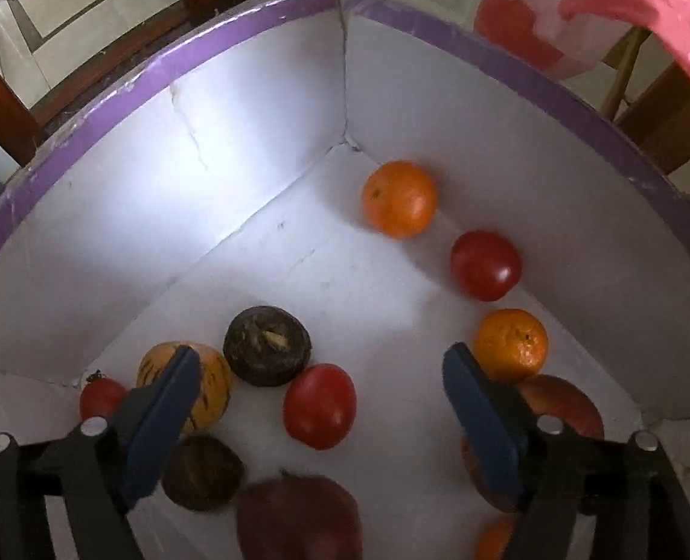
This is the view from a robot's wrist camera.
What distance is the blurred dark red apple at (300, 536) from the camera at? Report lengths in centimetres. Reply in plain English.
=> From where the picture was taken, the blurred dark red apple at (300, 536) is about 11.6 centimetres away.
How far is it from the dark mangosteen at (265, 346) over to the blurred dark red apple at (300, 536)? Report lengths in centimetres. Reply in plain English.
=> The blurred dark red apple at (300, 536) lies at a distance from the dark mangosteen at (265, 346) of about 8.4 centimetres.
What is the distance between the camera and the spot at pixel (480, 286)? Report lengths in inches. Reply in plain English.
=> In this image, the depth of the spot at pixel (480, 286) is roughly 7.0 inches.
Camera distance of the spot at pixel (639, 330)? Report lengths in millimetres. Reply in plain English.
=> Measured from the camera, the spot at pixel (639, 330) is 139 millimetres away.
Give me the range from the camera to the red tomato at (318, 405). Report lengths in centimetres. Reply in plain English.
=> The camera sees the red tomato at (318, 405) at a depth of 15.3 centimetres.
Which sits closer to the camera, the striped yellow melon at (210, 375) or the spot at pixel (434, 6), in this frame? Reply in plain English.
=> Measured from the camera, the closer of the striped yellow melon at (210, 375) and the spot at pixel (434, 6) is the striped yellow melon at (210, 375).
